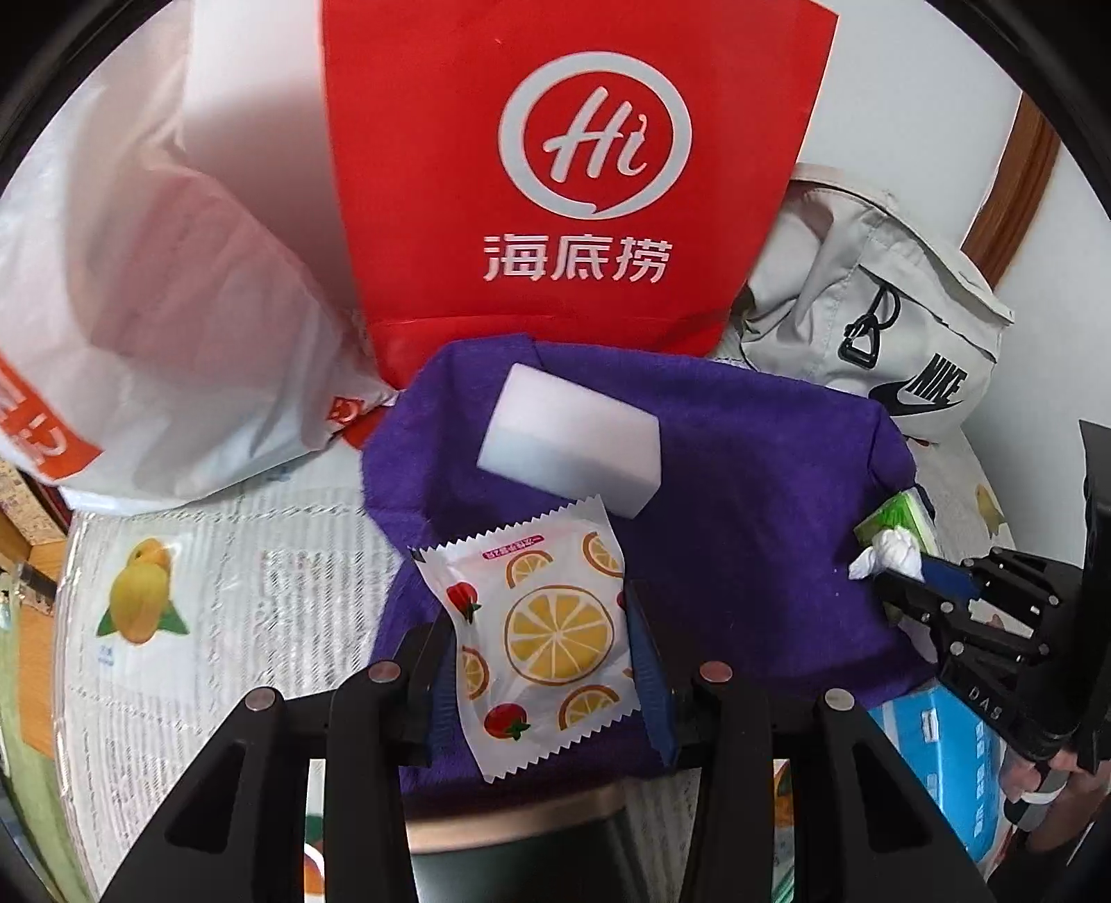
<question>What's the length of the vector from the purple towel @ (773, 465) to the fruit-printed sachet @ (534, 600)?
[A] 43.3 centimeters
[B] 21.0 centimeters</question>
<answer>B</answer>
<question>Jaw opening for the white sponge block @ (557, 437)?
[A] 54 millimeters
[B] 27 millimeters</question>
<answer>A</answer>
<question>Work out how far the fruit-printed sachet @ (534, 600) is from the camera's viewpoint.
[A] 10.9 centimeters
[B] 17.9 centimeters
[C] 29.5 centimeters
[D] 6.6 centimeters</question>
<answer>A</answer>
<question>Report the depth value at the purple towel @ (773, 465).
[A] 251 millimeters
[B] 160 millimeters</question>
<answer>A</answer>
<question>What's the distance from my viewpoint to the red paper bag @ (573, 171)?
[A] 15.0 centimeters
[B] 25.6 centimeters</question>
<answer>A</answer>
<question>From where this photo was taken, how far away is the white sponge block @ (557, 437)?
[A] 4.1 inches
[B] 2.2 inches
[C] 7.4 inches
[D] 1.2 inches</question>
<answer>C</answer>
